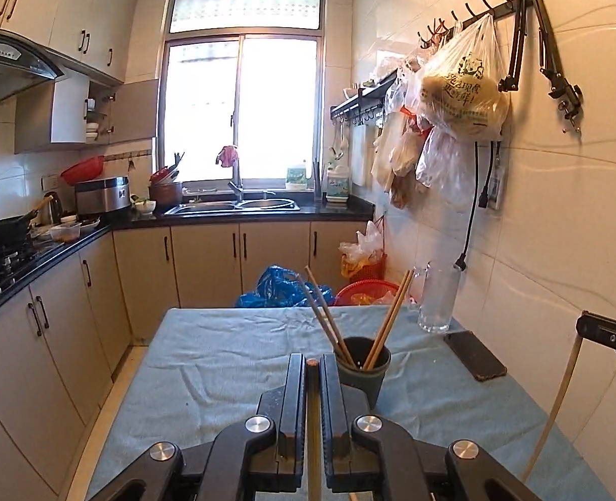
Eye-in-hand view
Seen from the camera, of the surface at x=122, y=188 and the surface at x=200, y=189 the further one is the surface at x=200, y=189.
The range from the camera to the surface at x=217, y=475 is 0.05 m.
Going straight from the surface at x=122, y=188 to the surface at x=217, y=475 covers 1.82 m.
